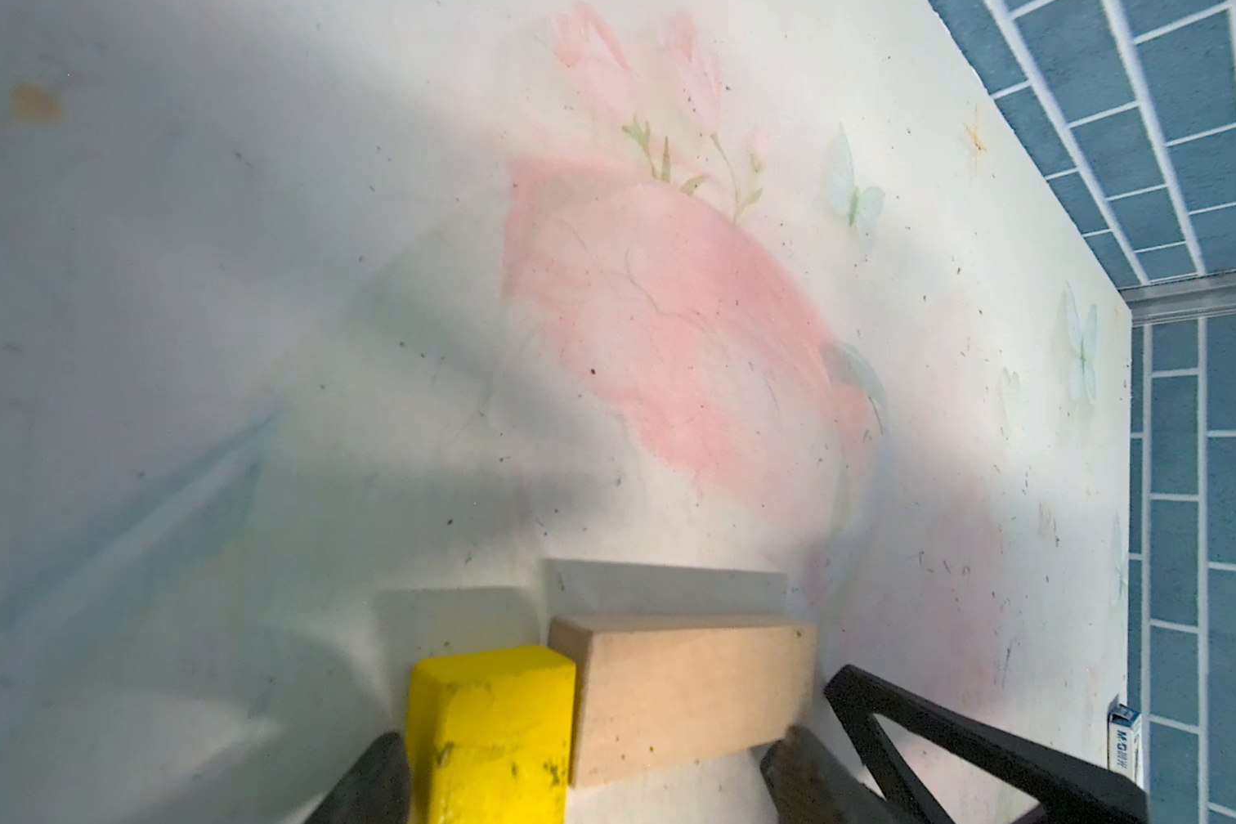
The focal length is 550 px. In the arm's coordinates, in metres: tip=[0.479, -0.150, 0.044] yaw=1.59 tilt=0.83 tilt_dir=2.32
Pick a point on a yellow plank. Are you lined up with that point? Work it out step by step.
Yellow plank: at (486, 748)
Where the gripper would land if it went straight down: (541, 705)
Offset right in the image ≈ -0.012 m
Offset up in the image ≈ -0.005 m
Image right, in the arm's axes = (cos(yaw), sin(yaw)) = (cos(1.59), sin(1.59)) = (-0.019, 1.000)
Image up, in the arm's axes = (-sin(yaw), cos(yaw)) = (-1.000, -0.019)
Move = offset right × image right + offset up × image up = -0.012 × (-0.019, 1.000) + (-0.005) × (-1.000, -0.019) = (0.005, -0.012) m
Target = tip + move = (0.479, -0.150) + (0.005, -0.012) = (0.484, -0.162) m
Length of the move = √(0.005² + (-0.012)²) = 0.013 m
Lined up (within 0.02 m)? 0.013 < 0.02, so yes
